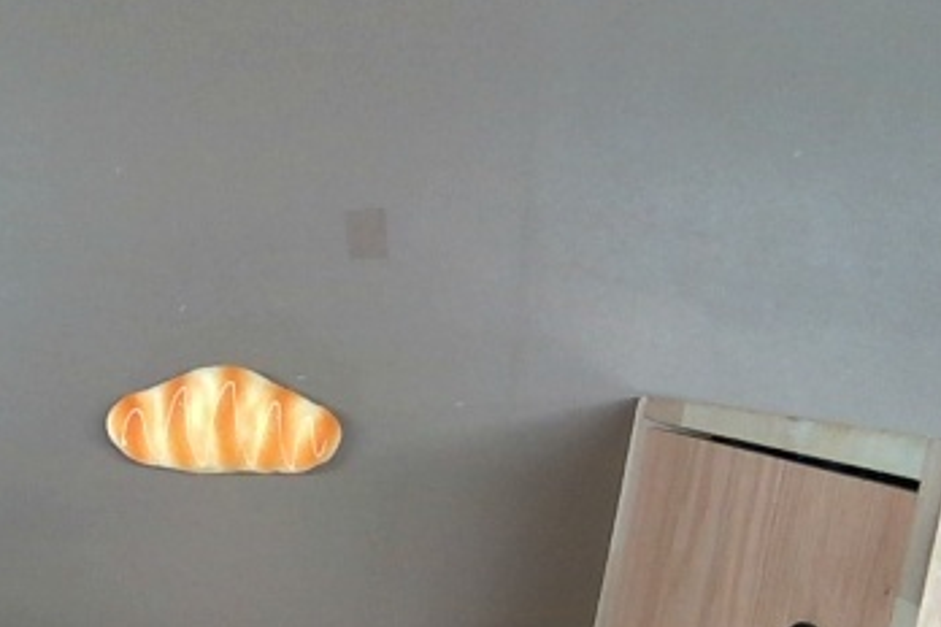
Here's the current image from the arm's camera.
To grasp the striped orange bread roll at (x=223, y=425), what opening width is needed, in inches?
approx. 2.5in
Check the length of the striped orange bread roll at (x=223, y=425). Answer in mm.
approx. 135mm
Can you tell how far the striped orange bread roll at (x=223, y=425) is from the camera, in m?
approx. 0.601m
